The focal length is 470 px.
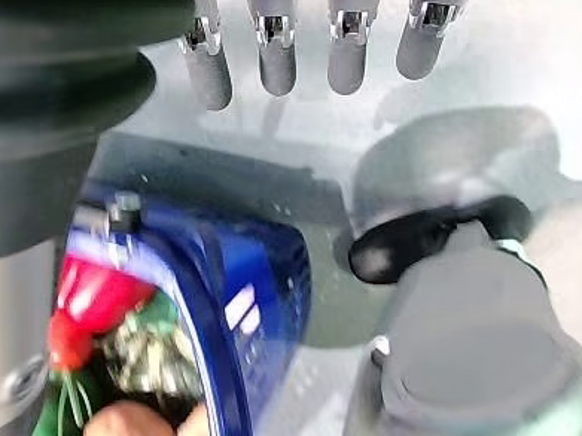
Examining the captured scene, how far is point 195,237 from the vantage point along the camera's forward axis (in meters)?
0.280

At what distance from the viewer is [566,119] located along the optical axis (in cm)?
52.5

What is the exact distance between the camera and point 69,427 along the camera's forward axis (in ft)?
1.507

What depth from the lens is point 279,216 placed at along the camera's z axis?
0.628m

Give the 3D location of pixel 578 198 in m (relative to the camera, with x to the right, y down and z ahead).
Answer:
(0.331, -0.023, 0.533)

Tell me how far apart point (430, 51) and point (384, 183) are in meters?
0.425

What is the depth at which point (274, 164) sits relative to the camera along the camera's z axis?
2.037 ft

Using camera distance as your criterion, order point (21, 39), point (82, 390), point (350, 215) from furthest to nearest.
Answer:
point (350, 215) > point (82, 390) > point (21, 39)

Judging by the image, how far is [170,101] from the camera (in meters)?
0.648

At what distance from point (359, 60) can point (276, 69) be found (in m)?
0.039

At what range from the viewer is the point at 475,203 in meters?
0.560

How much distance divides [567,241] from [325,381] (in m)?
0.355

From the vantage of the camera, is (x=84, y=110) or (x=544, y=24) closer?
(x=84, y=110)

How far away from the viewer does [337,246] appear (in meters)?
0.613

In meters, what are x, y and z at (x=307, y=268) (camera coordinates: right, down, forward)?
(0.019, 0.056, 0.525)

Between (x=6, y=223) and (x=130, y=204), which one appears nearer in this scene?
(x=6, y=223)

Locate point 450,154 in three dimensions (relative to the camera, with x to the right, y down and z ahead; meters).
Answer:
(0.194, -0.078, 0.563)

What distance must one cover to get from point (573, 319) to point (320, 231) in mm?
318

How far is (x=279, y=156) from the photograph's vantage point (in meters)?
0.617

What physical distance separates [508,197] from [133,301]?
431mm

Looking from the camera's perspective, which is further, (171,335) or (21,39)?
(171,335)

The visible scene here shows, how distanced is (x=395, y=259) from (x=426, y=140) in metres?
0.159

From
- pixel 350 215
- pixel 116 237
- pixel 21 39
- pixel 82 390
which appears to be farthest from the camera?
pixel 350 215
